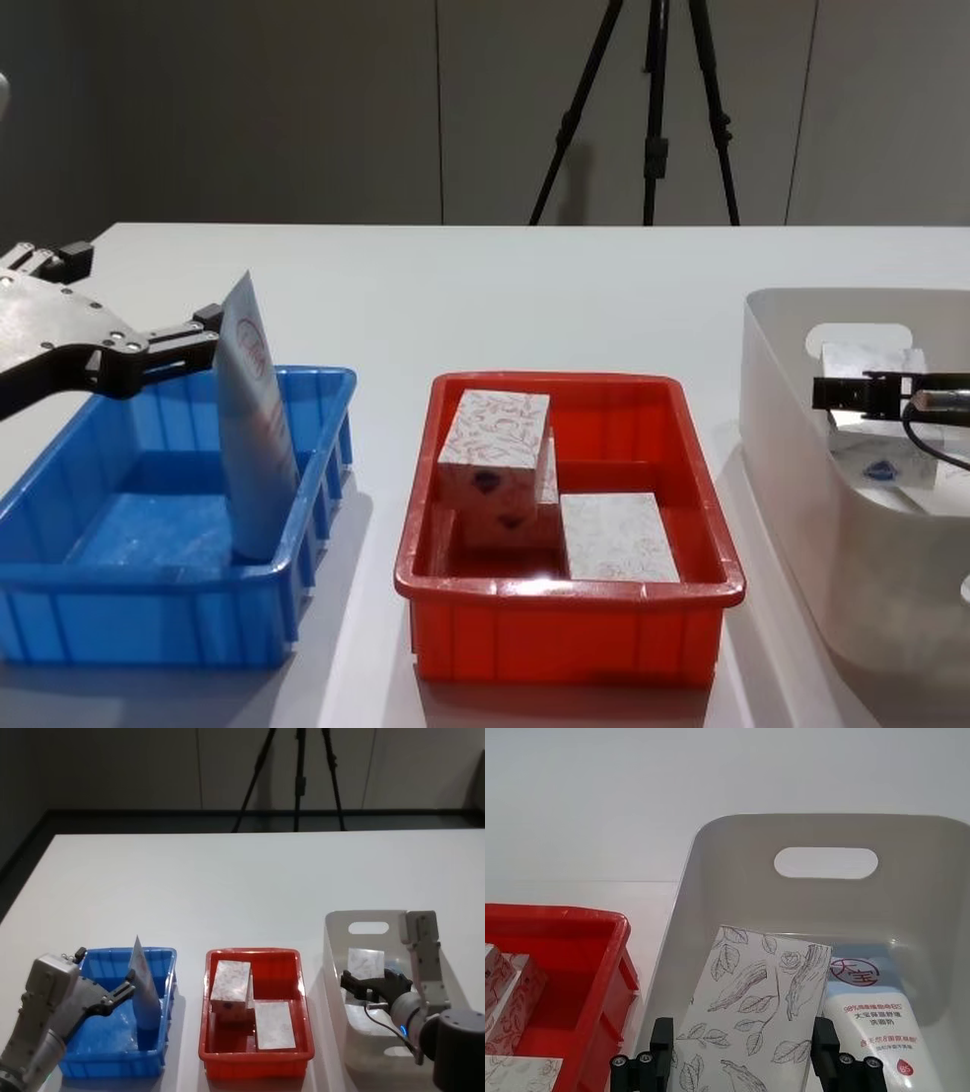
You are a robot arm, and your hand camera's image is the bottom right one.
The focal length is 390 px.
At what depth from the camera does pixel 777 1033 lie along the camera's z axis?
162mm

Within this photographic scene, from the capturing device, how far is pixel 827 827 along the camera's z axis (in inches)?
11.58

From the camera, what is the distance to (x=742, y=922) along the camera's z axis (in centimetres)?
37.0

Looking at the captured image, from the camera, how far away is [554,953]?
1.064 ft

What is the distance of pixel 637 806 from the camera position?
1.851 ft

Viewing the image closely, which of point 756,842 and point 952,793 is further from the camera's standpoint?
point 952,793

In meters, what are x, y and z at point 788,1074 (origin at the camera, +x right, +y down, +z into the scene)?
(0.024, 0.066, 0.153)

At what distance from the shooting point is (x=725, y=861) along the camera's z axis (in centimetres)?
31.9

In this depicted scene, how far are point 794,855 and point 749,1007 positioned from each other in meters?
0.308

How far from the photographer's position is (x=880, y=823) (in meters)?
0.286

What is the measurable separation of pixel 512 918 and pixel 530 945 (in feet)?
0.096

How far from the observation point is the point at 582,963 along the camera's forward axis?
33.1 centimetres

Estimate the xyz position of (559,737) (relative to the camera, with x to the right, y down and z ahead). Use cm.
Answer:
(-30.7, -31.6, 71.3)

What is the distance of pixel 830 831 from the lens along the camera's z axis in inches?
11.64

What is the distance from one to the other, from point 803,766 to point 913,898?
334mm

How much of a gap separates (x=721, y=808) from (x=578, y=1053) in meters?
0.403

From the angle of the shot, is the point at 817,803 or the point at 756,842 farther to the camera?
the point at 817,803

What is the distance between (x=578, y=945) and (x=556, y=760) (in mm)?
475

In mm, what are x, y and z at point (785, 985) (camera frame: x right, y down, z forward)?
(26, 34, 173)

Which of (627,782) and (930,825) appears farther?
(627,782)

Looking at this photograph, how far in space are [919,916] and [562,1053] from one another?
31.4 cm
